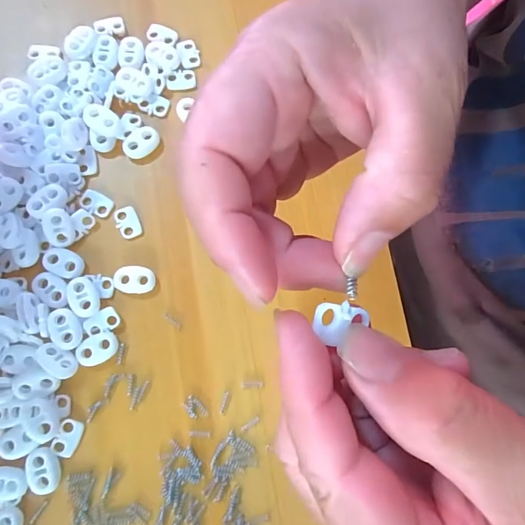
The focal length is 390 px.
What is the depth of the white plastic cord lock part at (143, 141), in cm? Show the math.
Opposite edges: (126, 155), (155, 130)
Actual size: about 2.3 cm
Size in the image = sqrt((155 - 126)^2 + (155 - 130)^2) = 38 px
Depth = focal length * actual size / size in the image = 390 * 2.3 / 38 = 23.6 cm
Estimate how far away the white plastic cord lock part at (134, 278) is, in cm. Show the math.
Opposite edges: (112, 280), (156, 280)
Actual size: about 2.5 cm
Size in the image = 156 - 112 = 44 px
Depth = focal length * actual size / size in the image = 390 * 2.5 / 44 = 22.2 cm
